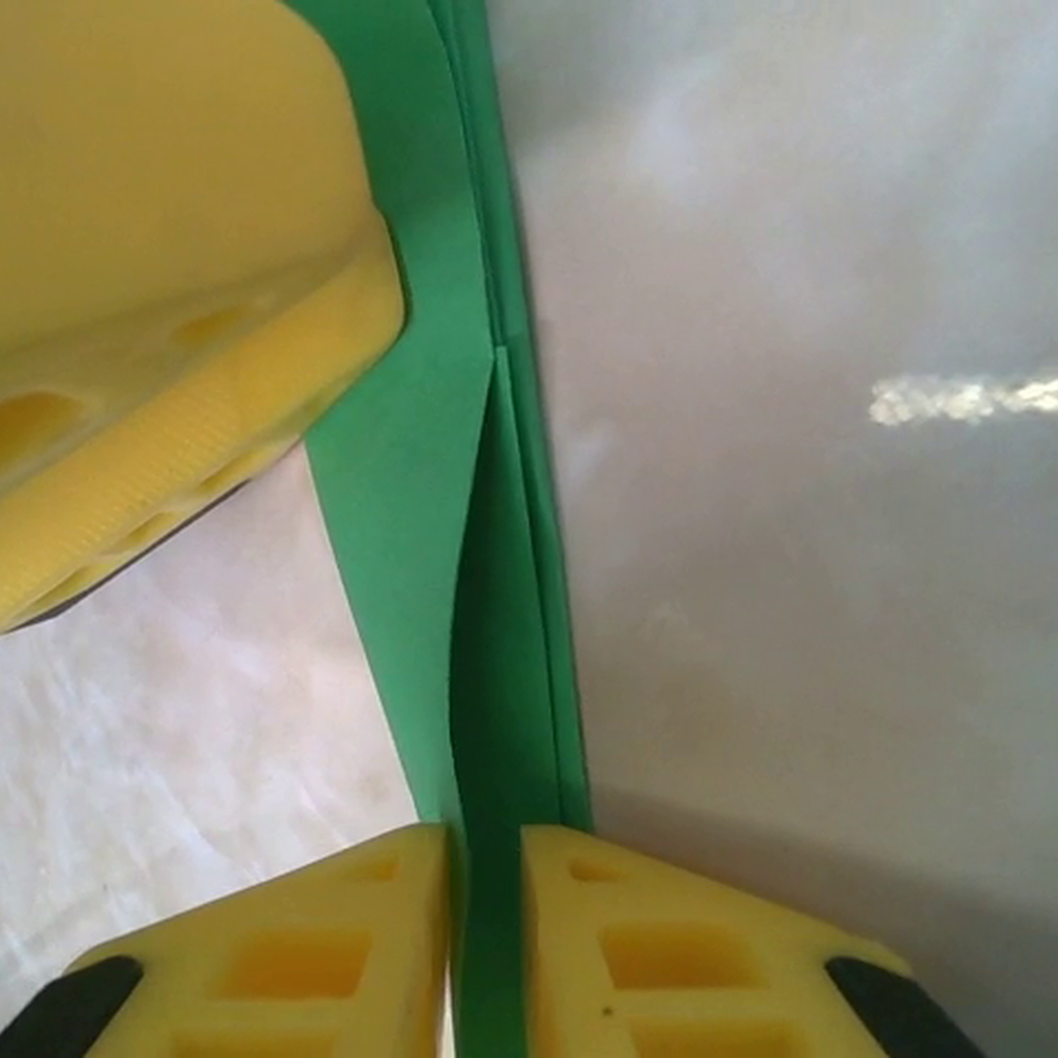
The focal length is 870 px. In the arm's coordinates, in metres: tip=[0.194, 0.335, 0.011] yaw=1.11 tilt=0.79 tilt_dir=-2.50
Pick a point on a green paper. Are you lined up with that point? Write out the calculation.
Green paper: at (433, 483)
Spot straight below the gripper: (495, 863)
Gap right in the image ≈ -0.008 m
Gap up in the image ≈ 0.041 m
Image right, in the arm's axes = (cos(yaw), sin(yaw)) = (cos(1.11), sin(1.11)) = (0.445, 0.896)
Image up, in the arm's axes = (-sin(yaw), cos(yaw)) = (-0.896, 0.445)
Move = gap right × image right + gap up × image up = -0.008 × (0.445, 0.896) + 0.041 × (-0.896, 0.445) = (-0.040, 0.011) m
Target = tip + move = (0.194, 0.335) + (-0.040, 0.011) = (0.154, 0.346) m
Length of the move = √((-0.040)² + 0.011²) = 0.041 m
Lined up (within 0.02 m)? 0.041 ≥ 0.02, so no
